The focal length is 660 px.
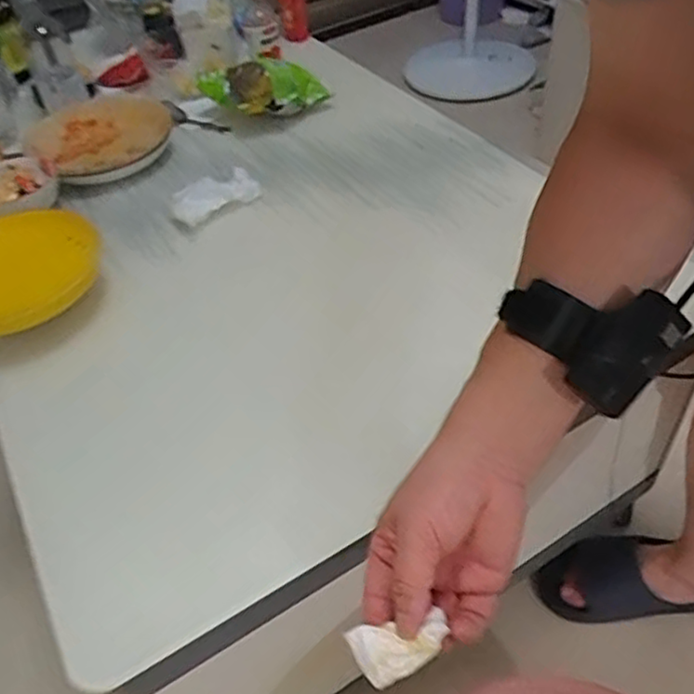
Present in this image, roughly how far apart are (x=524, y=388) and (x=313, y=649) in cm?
38.2

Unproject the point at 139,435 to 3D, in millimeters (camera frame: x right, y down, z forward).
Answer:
(-230, 98, 731)

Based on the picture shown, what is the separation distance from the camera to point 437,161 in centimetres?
87.6

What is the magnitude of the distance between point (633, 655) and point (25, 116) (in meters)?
1.121

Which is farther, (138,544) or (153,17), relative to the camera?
(153,17)

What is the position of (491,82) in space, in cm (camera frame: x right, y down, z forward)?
(38.2, -69.8, 174.5)

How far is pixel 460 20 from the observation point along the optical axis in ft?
5.782

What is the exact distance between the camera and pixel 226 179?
861 millimetres

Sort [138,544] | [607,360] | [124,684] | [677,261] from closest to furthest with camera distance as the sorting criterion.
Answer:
1. [607,360]
2. [677,261]
3. [124,684]
4. [138,544]

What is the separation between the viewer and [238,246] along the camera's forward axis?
0.828 metres

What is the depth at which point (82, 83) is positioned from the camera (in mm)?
906

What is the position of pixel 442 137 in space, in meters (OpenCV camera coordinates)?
(0.129, -0.285, 0.898)

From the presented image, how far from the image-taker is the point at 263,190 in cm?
86.9

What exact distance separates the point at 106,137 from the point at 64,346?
334mm

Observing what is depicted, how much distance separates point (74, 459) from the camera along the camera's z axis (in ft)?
2.304

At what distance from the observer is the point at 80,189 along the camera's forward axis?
807mm

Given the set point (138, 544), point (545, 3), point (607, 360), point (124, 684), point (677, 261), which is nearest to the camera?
point (607, 360)

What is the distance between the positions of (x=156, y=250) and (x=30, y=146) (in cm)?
21.7

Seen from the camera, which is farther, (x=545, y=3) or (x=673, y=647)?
(x=545, y=3)

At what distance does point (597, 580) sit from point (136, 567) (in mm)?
602

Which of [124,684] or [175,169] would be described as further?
[175,169]

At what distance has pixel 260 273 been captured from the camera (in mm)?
817

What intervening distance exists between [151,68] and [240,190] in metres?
0.283
